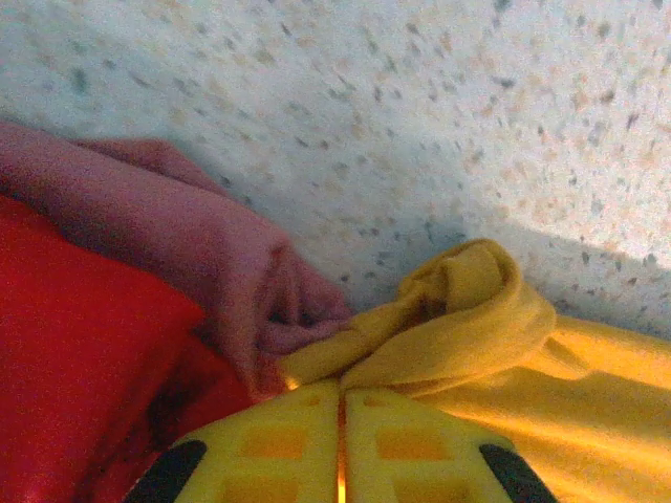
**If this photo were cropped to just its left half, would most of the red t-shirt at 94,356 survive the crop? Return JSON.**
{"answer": "yes"}

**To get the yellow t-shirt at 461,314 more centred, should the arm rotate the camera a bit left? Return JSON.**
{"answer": "no"}

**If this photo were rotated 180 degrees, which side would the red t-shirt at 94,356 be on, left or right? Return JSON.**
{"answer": "right"}

